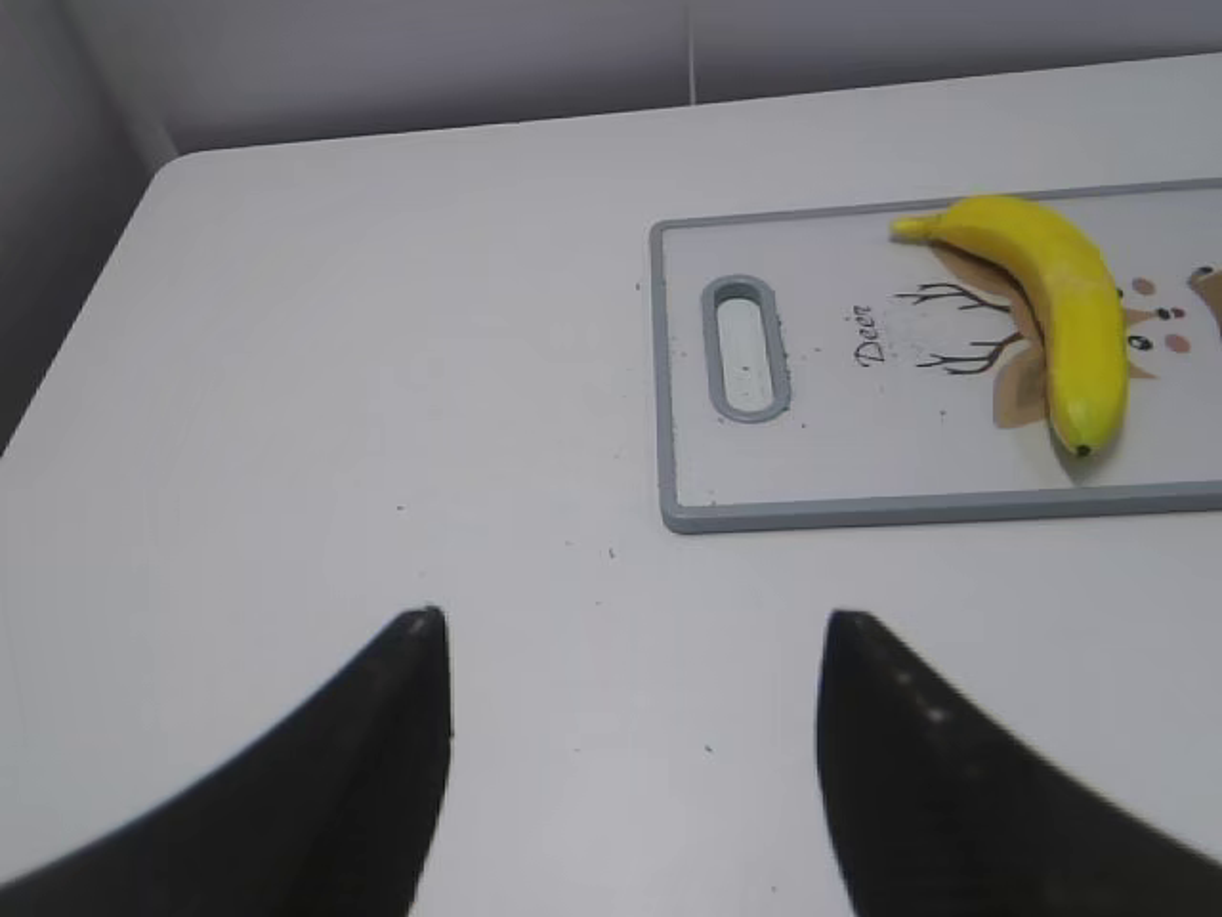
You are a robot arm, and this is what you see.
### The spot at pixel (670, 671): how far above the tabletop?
Roughly 0.0 centimeters

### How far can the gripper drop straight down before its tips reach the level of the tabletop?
Roughly 23.5 centimeters

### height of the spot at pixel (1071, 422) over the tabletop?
Roughly 3.2 centimeters

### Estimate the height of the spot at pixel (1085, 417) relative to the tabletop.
Roughly 3.2 centimeters

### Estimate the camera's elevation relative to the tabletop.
Roughly 34.7 centimeters

